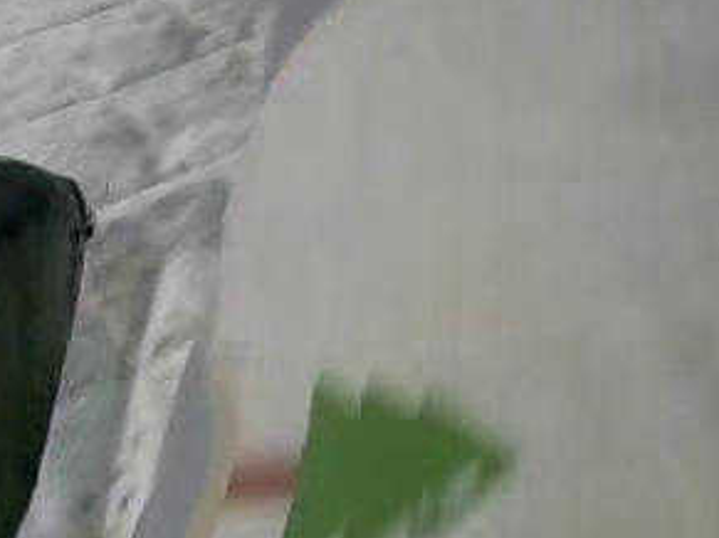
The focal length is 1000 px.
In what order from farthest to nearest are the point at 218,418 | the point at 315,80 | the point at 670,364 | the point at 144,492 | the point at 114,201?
the point at 114,201, the point at 144,492, the point at 315,80, the point at 218,418, the point at 670,364

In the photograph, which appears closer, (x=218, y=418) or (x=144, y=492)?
(x=218, y=418)

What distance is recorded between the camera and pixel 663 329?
0.188 metres

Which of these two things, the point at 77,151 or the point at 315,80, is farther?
the point at 77,151

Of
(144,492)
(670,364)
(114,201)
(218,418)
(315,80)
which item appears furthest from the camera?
(114,201)

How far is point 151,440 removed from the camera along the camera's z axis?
0.381m

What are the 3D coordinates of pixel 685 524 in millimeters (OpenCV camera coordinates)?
(51, 40, 166)

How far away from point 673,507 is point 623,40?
0.462 ft

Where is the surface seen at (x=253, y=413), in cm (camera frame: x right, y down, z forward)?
(-2.1, 2.8, 20.2)

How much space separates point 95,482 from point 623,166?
22.9cm

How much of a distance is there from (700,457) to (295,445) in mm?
72

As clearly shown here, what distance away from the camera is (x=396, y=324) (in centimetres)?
20.5

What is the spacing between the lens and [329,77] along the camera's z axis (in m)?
0.268

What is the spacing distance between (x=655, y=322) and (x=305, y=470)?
0.231 feet

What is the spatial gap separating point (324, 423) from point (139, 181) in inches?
13.00

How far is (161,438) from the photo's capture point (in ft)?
1.255

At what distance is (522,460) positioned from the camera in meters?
0.187

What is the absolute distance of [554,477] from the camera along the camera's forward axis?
18.1 cm

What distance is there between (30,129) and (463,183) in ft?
1.227

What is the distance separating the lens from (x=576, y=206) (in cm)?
22.7

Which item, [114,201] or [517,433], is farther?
[114,201]

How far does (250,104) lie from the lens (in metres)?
0.552

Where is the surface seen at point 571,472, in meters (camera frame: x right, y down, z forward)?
(0.037, 0.034, 0.180)
